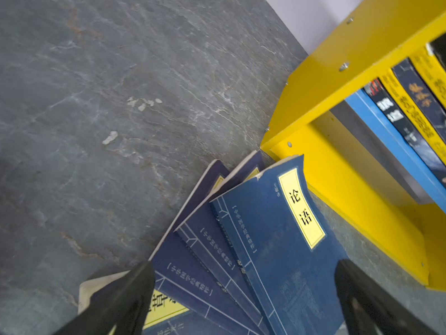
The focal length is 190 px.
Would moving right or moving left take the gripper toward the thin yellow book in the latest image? right
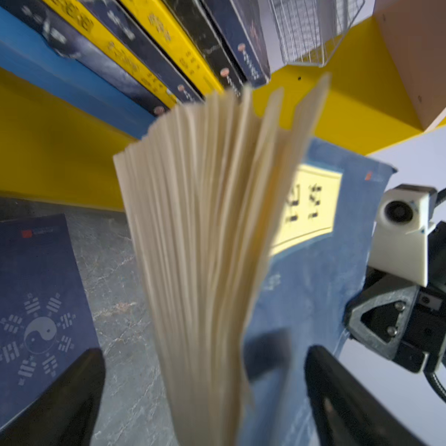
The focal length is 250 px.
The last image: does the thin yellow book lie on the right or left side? left
